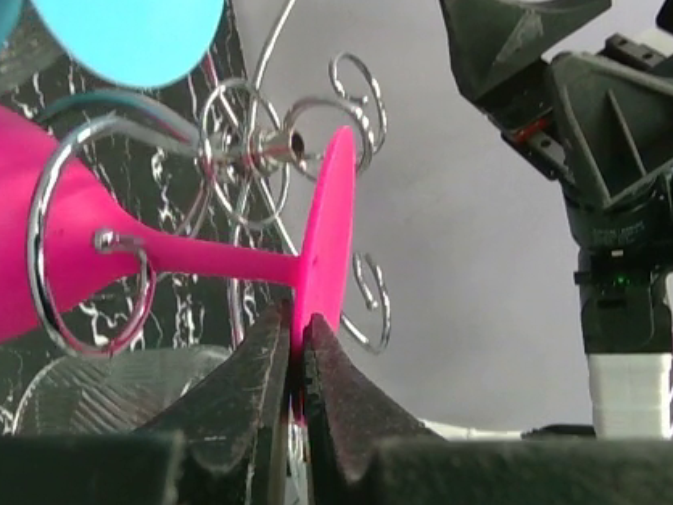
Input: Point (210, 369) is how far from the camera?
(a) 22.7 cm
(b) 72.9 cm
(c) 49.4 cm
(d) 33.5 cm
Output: a
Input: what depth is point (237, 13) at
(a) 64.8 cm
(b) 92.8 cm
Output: b
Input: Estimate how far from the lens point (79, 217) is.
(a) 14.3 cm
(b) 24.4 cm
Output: a
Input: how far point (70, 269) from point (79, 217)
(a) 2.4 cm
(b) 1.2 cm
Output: b
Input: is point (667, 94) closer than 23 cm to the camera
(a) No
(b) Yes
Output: a
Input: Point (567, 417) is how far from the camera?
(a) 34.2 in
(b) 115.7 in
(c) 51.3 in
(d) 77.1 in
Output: a
